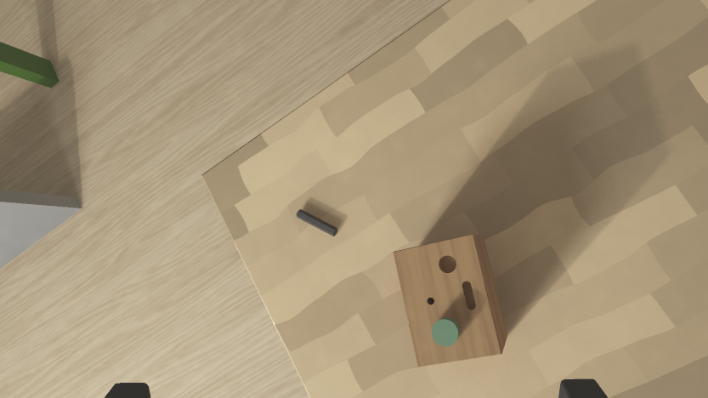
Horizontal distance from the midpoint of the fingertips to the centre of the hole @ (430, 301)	3 centimetres
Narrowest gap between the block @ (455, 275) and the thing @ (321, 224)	7 centimetres
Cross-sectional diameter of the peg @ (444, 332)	2 centimetres
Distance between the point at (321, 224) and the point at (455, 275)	15 centimetres
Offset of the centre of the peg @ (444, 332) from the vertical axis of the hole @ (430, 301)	2 centimetres
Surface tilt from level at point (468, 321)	0°
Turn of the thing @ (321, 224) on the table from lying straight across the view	26°
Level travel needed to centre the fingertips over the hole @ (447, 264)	3 centimetres
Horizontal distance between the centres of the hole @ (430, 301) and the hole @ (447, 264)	3 centimetres
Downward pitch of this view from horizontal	71°
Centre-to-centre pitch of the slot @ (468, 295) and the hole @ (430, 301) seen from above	3 centimetres
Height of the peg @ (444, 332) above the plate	1 centimetre
